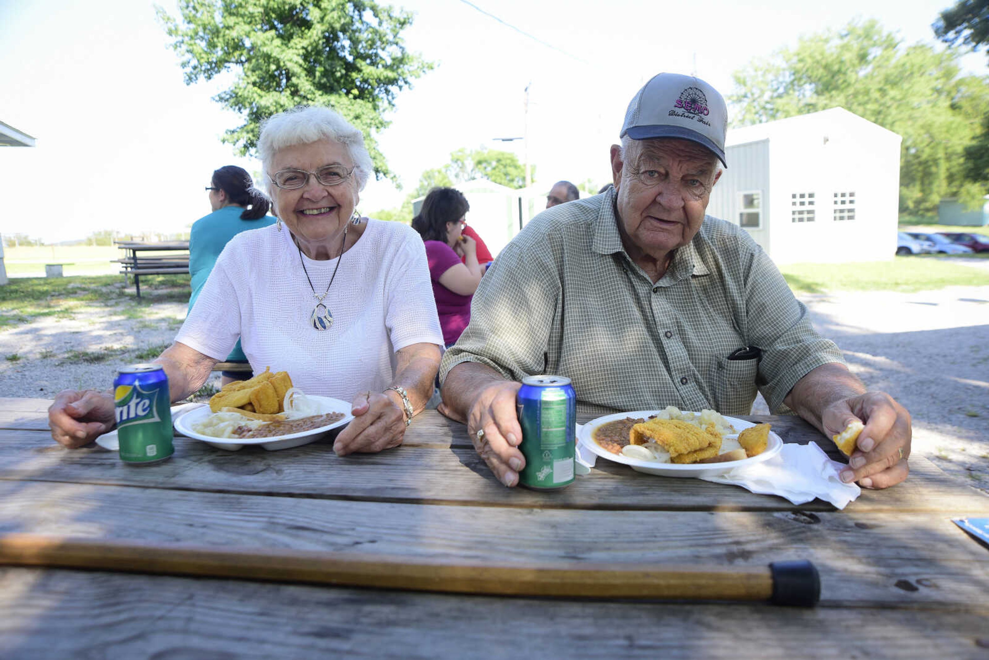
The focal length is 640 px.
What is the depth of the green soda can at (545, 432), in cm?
125.4
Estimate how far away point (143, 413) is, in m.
1.462
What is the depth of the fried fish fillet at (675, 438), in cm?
140.7
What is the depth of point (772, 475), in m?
1.355
